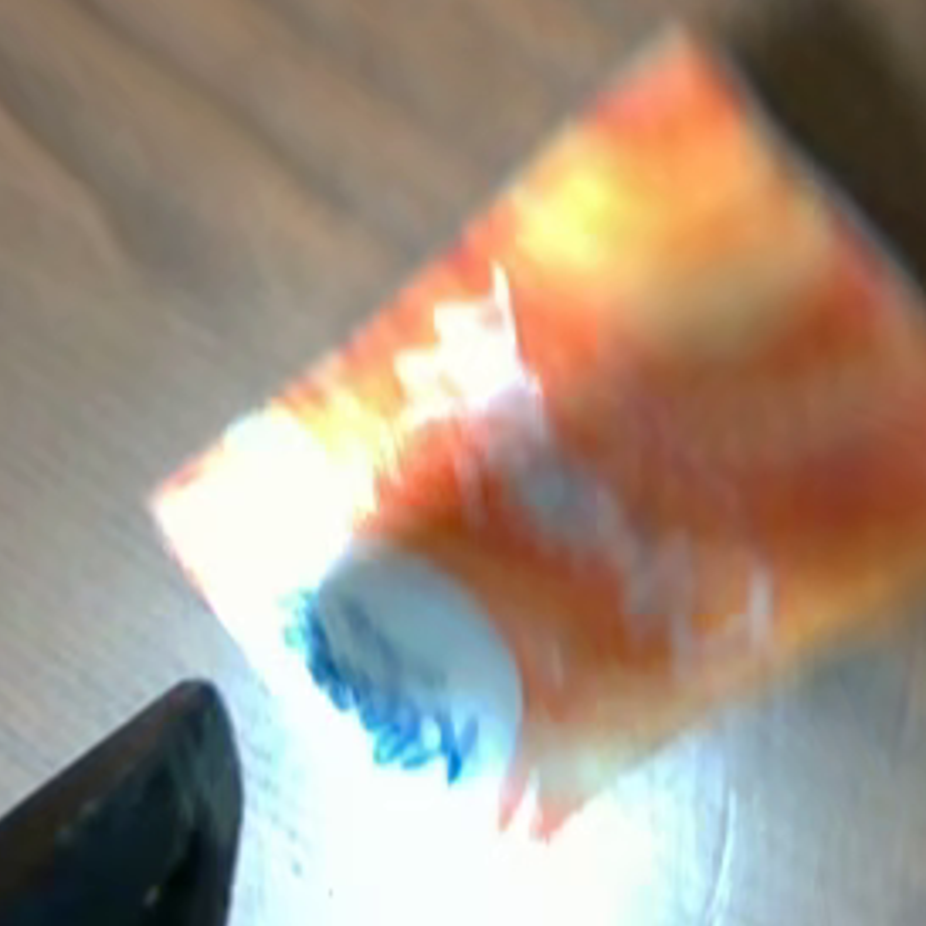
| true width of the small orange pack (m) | 0.048 |
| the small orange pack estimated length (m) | 0.070 |
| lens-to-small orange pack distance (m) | 0.096 |
